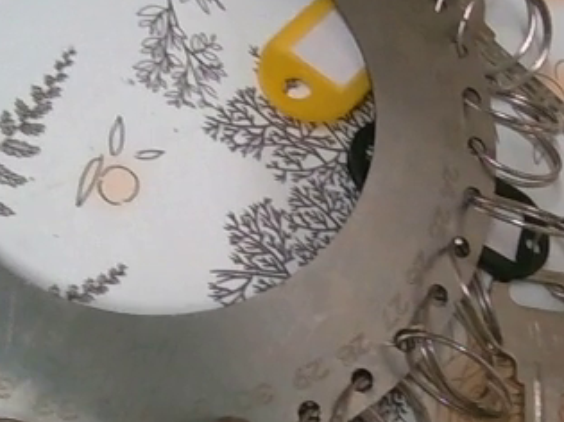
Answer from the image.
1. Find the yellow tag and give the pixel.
x=308, y=67
